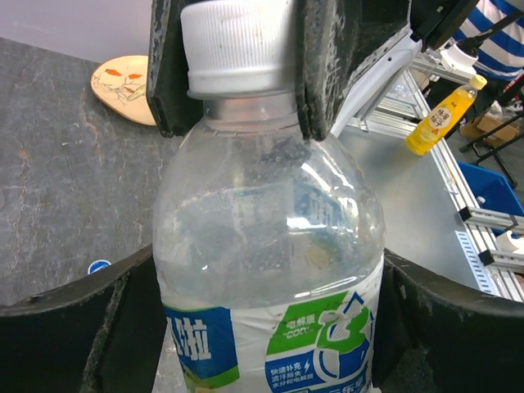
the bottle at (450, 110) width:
2.4 inches
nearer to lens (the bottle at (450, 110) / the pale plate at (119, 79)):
the pale plate
